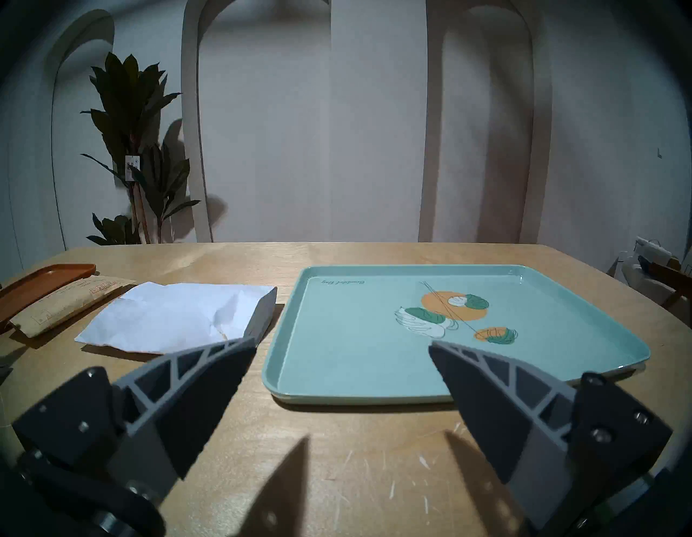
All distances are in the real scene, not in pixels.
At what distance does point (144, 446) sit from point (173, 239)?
1718 mm

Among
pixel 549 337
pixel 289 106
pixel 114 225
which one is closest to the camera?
pixel 549 337

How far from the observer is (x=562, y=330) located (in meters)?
0.23

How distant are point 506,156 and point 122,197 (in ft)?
7.84

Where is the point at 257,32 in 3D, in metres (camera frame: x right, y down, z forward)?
(-0.485, -1.345, 1.286)

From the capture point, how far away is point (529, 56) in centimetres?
135.1

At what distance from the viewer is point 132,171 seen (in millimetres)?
1138

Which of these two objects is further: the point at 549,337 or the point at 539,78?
the point at 539,78

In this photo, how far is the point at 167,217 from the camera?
1.42 metres

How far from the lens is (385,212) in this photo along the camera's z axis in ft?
4.84

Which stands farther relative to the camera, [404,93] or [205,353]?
[404,93]

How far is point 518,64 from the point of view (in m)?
1.37

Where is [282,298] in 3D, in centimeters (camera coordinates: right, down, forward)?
(-7.3, 3.8, 31.8)

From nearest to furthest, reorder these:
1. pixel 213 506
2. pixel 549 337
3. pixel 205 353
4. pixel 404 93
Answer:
1. pixel 205 353
2. pixel 213 506
3. pixel 549 337
4. pixel 404 93

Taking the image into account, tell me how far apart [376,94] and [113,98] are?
125.5cm

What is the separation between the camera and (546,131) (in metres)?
1.38

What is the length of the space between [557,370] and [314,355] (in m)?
0.20

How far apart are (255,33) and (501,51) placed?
1.50 meters

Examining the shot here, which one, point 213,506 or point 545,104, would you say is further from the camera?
point 545,104

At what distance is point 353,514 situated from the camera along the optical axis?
104 millimetres

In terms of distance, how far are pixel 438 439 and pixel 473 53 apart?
6.569ft

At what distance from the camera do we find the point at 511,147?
1546 millimetres

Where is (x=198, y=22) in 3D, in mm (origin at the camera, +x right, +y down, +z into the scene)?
(-850, -1437, 1216)
